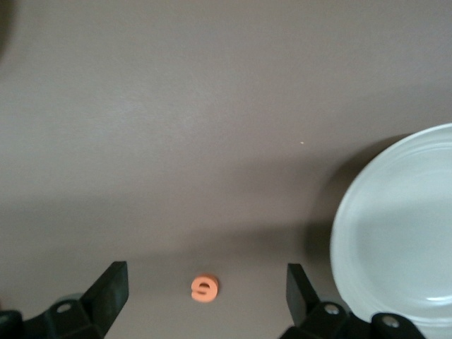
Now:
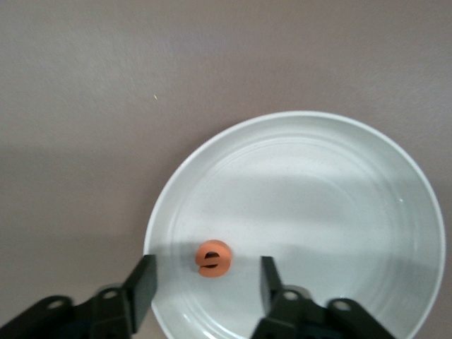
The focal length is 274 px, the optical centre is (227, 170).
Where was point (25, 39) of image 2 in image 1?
[196, 128]
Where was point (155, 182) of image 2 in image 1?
[315, 208]
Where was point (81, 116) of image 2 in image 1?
[248, 172]
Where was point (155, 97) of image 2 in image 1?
[302, 143]
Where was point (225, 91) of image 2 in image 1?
[356, 124]
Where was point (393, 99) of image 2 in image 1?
out of view
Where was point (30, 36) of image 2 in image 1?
[200, 124]
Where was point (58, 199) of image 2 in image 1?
[243, 238]
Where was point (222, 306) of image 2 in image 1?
[393, 294]
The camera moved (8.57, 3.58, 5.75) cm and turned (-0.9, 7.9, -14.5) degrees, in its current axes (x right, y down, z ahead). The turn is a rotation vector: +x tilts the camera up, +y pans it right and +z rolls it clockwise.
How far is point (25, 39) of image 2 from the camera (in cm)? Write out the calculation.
Same point in image 1: (196, 128)
Lens distortion: small
Without the rotation = (196, 128) rotated by (0.9, -7.9, 14.5) degrees = (170, 111)
Shift in x = 170 - 25 = 145 px
Pixels from centre = 170 - 227 = -57 px
Depth = (focal length · move right - pixels from centre · move ahead) / shift = (274 · 8.57 - (-57) · 5.75) / 145 = (2348.18 - (-327.75)) / 145 = 2675.93 / 145 = 18.5 cm
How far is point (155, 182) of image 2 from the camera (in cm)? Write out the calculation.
Same point in image 1: (315, 208)
Lens distortion: small
Without the rotation = (315, 208) rotated by (0.9, -7.9, 14.5) degrees = (264, 218)
Shift in x = 264 - 155 = 109 px
Pixels from centre = 264 - 227 = 37 px
Depth = (focal length · move right - pixels from centre · move ahead) / shift = (274 · 8.57 - 37 · 5.75) / 109 = (2348.18 - 212.75) / 109 = 2135.43 / 109 = 19.6 cm
